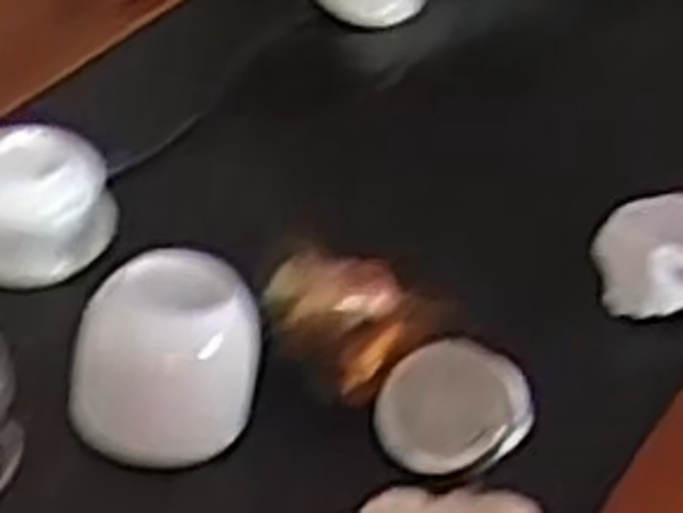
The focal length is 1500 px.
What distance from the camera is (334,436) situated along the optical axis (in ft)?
2.154

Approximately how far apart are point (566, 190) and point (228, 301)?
0.375m

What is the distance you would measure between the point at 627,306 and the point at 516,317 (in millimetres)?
55

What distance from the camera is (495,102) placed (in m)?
0.966

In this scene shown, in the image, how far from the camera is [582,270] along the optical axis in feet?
2.447

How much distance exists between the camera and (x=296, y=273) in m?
0.678

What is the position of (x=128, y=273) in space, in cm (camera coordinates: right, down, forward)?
(-8.9, 0.7, 62.8)

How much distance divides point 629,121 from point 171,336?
44.8cm

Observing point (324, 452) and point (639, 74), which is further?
point (639, 74)

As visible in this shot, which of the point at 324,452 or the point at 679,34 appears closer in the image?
the point at 324,452

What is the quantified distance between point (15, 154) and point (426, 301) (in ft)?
0.694

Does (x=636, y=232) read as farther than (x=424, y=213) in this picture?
No

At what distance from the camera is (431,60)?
0.962 metres

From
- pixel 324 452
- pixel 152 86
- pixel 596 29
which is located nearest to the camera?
pixel 324 452

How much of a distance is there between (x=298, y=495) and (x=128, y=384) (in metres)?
0.090

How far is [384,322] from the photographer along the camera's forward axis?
26.79 inches

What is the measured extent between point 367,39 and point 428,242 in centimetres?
13.6

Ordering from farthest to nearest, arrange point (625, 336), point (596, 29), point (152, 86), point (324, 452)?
point (596, 29)
point (152, 86)
point (625, 336)
point (324, 452)

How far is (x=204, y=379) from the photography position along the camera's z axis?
2.080 feet

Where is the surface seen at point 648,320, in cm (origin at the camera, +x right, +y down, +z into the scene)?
(14.7, 3.0, 72.3)

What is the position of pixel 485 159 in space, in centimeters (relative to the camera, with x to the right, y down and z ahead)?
(9.2, -6.2, 95.0)

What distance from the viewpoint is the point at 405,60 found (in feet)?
3.146

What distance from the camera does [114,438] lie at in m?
0.632
